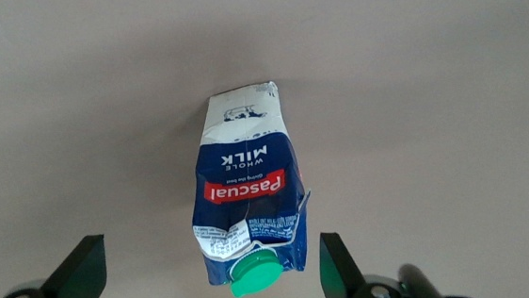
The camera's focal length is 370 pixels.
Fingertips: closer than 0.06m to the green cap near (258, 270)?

No

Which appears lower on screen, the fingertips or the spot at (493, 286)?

The spot at (493, 286)

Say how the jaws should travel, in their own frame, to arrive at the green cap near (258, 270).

0.025m right, then 0.047m down, then 0.055m forward

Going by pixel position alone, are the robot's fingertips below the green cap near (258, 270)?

No

